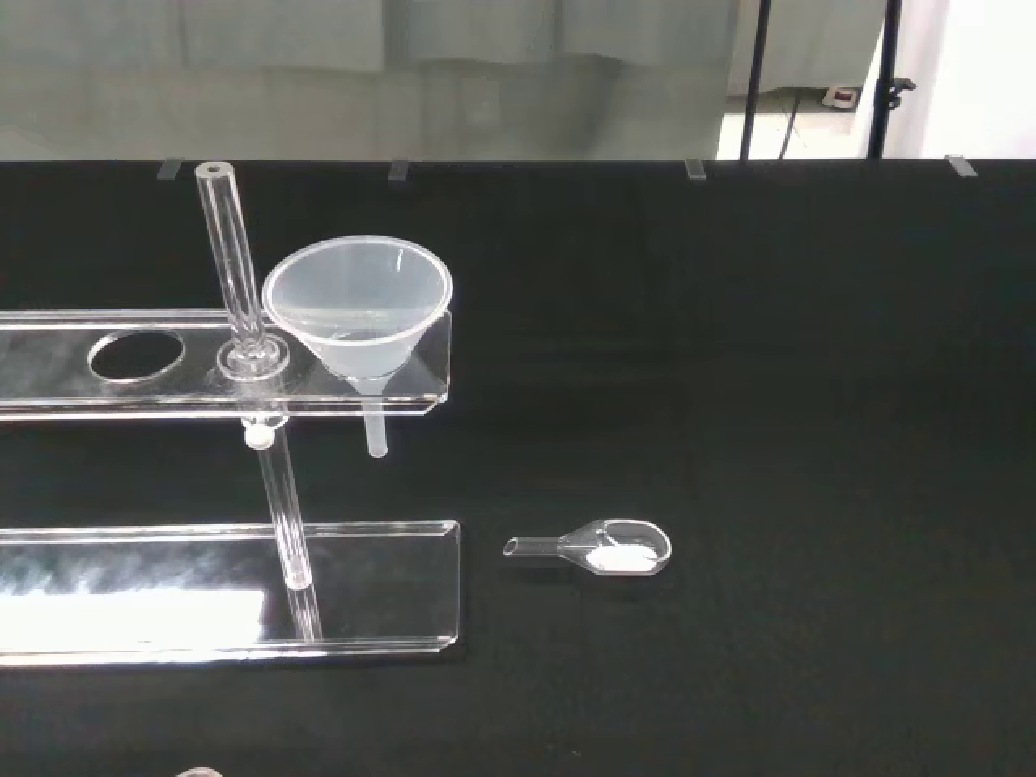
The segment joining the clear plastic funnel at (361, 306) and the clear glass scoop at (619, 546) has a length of 23.8 cm.
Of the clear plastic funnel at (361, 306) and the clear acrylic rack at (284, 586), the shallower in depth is the clear plastic funnel.
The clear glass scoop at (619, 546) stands 1.8 cm high.
